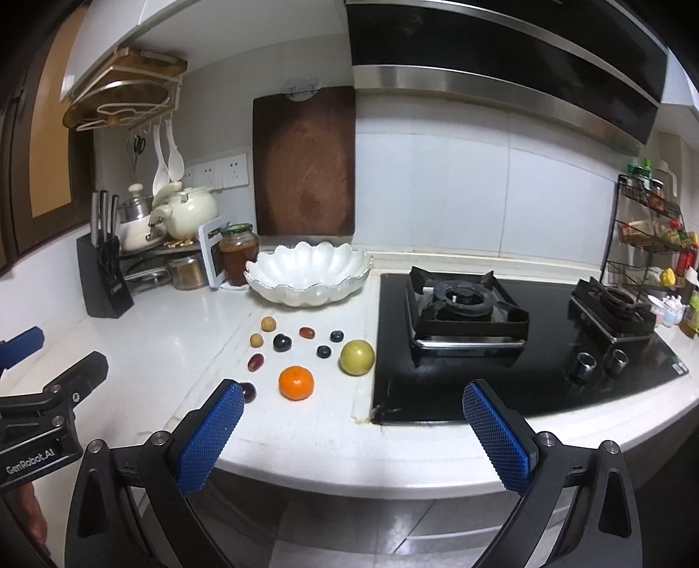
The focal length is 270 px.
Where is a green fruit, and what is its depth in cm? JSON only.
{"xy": [357, 357], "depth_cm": 34.7}
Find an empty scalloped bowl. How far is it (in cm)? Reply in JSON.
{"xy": [308, 275], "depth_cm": 66.0}
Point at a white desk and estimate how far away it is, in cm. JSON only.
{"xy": [153, 350], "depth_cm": 39.9}
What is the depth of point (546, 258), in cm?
65.2
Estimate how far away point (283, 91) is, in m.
0.53
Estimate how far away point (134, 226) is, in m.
0.54
